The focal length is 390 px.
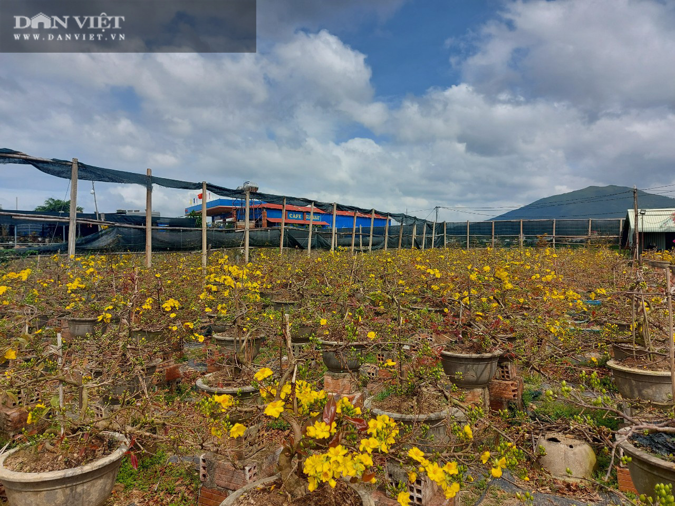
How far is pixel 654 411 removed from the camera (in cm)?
230

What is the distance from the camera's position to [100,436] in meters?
2.46

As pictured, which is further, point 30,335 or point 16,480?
point 30,335

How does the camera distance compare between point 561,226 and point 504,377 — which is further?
point 561,226

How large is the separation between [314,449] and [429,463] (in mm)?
526

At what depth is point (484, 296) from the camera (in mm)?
4359

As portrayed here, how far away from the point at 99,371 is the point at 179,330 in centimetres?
121

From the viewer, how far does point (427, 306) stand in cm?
439

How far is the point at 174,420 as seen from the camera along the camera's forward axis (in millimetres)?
2676

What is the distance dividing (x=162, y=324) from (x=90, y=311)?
1681 millimetres

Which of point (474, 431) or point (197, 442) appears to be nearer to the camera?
point (197, 442)

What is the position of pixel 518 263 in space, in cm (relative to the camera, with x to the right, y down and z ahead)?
(252, 14, 548)

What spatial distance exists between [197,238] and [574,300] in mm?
7222

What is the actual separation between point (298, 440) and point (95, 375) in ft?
10.6

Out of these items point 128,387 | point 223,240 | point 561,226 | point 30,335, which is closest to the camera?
point 30,335

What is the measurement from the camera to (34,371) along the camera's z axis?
99.2 inches

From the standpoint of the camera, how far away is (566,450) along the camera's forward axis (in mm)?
3043

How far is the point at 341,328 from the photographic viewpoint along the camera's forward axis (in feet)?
14.0

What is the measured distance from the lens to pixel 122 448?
2396mm

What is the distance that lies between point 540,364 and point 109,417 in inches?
137

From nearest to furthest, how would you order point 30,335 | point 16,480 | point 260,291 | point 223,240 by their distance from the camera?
1. point 16,480
2. point 30,335
3. point 260,291
4. point 223,240

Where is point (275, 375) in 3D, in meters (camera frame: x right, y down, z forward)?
(-0.39, 0.78, 2.49)

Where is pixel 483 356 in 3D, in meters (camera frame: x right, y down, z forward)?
(1.30, 0.92, 3.51)
